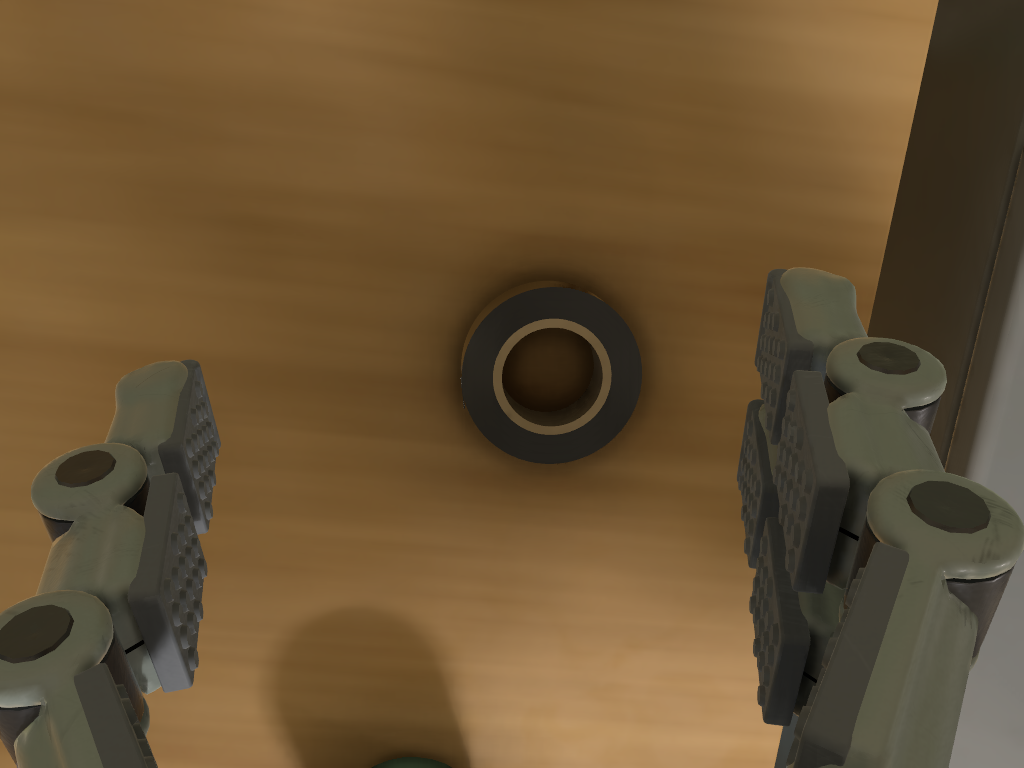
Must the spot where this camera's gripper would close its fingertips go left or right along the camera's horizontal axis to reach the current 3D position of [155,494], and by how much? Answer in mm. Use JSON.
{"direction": "left", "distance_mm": 43}

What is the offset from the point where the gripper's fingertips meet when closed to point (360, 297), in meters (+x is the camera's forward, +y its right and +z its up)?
(0.148, -0.048, 0.034)

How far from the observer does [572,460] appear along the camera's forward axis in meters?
0.292

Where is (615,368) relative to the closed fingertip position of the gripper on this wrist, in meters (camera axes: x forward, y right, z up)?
(0.140, 0.041, 0.009)

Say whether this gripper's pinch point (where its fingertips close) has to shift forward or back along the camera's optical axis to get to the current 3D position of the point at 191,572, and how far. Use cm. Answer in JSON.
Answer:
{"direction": "back", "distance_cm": 2.9}

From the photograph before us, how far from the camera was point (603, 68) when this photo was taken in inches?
11.06

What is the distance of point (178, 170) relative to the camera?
0.280m

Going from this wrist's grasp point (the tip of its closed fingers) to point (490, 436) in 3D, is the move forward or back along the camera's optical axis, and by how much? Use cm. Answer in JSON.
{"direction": "forward", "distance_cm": 14.3}

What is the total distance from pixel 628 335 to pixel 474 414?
59mm

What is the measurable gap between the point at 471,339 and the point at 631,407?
0.198 feet

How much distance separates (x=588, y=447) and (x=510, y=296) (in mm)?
59

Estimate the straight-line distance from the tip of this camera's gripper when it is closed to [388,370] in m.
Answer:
0.160

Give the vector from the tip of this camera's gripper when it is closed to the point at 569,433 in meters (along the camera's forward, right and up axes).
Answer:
(0.144, 0.025, -0.014)

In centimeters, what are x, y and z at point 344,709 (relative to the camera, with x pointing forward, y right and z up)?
(33.0, -6.6, -12.9)

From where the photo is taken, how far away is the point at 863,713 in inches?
2.65

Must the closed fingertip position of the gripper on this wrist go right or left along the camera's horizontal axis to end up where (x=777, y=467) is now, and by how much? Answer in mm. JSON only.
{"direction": "right", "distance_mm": 42}

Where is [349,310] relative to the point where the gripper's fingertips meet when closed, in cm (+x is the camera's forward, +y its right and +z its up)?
(14.9, -5.2, 2.9)

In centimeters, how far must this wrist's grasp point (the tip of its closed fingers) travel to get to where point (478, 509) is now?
17.5

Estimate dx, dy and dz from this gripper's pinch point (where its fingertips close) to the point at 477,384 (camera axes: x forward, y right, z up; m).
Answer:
(0.138, -0.007, 0.003)

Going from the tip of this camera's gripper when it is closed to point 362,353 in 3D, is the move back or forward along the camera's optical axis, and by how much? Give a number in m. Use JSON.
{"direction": "forward", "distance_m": 0.152}
